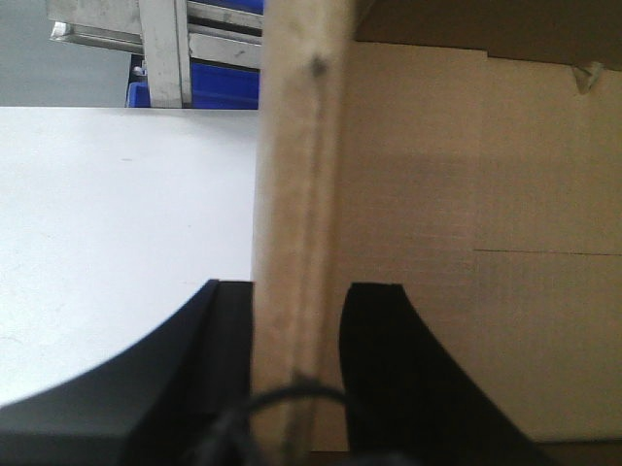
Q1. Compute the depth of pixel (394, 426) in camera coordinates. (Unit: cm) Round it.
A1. 8cm

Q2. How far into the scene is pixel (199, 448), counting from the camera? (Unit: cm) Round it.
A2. 8cm

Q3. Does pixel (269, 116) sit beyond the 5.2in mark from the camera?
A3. nope

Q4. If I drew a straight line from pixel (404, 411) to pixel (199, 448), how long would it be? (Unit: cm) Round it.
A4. 3cm

